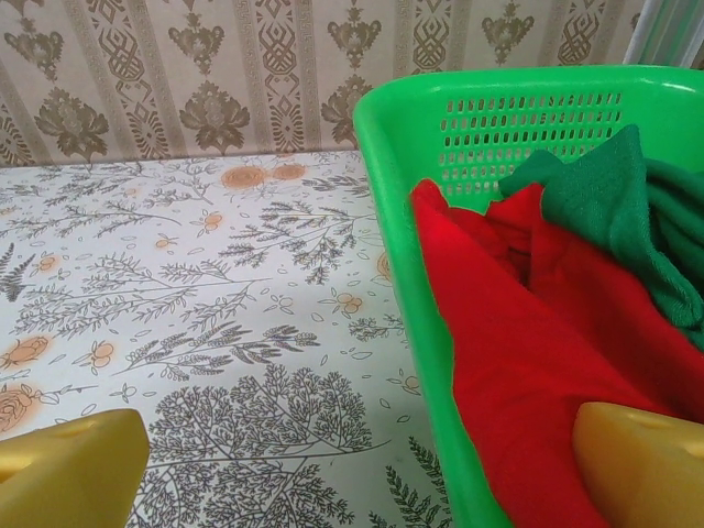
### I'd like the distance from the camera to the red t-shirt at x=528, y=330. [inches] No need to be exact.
Depth: 4 in.

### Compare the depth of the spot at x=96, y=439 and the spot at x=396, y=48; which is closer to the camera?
I'd say the spot at x=96, y=439.

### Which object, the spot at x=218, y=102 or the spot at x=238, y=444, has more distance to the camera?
The spot at x=218, y=102 is the more distant one.

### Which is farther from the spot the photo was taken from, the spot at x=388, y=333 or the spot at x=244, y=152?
The spot at x=244, y=152, it's more distant.

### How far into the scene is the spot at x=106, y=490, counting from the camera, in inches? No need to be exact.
Around 3 in.

